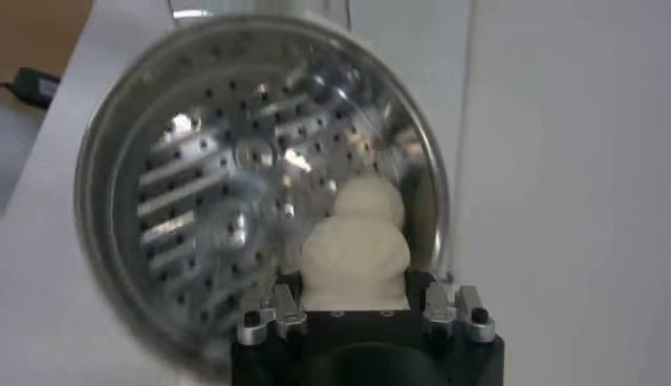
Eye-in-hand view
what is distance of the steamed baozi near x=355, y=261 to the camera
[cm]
21.8 centimetres or so.
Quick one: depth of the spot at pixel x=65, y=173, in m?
Roughly 0.403 metres.
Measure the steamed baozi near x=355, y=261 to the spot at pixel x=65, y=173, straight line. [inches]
Just about 15.3 inches.
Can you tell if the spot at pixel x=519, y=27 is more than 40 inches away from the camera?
nope
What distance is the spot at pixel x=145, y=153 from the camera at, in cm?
Somewhere near 30.0 centimetres.
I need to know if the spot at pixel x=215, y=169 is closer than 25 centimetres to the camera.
nope
